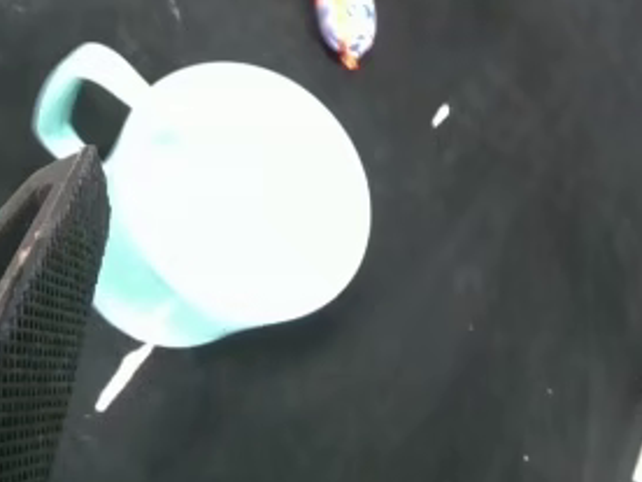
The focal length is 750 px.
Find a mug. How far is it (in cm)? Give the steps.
Pixel: (233, 227)
Edges: (173, 73), (261, 326)
Size in pixels = sqrt((261 - 173)^2 + (326 - 73)^2) = 268 px
Real size: about 7.6 cm
Depth = focal length * real size / size in pixels = 750 * 7.6 / 268 = 21.3 cm
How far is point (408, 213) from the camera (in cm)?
35.8
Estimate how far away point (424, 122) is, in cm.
38.3
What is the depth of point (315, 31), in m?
0.366
